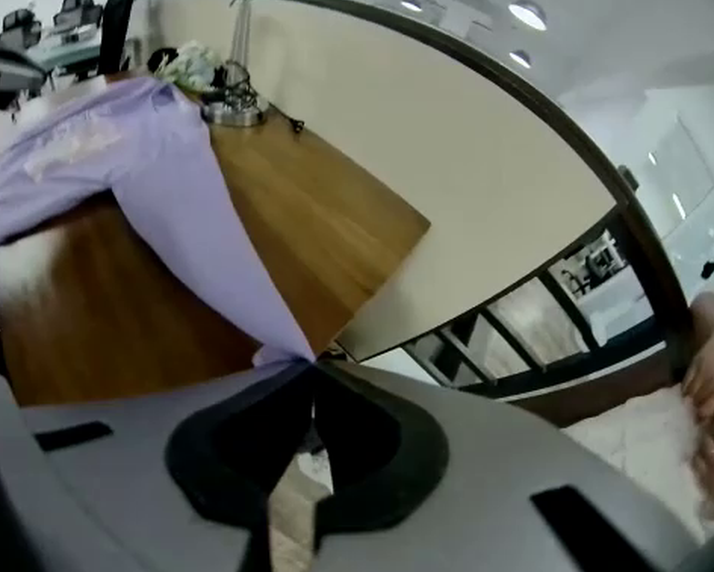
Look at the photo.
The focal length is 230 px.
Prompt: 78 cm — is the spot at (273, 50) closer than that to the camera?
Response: Yep

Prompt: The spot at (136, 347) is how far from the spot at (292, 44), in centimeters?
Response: 58.8 cm

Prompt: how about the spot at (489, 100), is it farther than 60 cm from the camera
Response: Nope

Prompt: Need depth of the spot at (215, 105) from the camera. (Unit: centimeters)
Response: 30.0 cm

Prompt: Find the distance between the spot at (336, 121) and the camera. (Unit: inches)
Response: 15.1 in

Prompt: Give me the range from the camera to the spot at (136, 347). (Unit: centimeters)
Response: 14.5 cm

